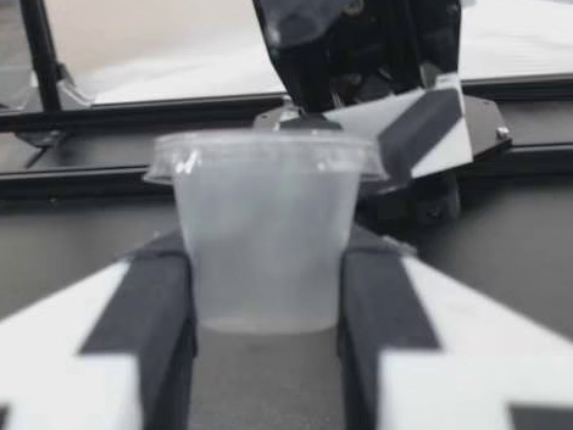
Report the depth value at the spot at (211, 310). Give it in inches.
4.2 inches
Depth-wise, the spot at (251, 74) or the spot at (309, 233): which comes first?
the spot at (309, 233)
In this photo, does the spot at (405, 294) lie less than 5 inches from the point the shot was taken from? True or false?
true
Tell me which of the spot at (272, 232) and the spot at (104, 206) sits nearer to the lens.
the spot at (272, 232)
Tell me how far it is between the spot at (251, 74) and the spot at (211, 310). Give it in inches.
30.4 inches
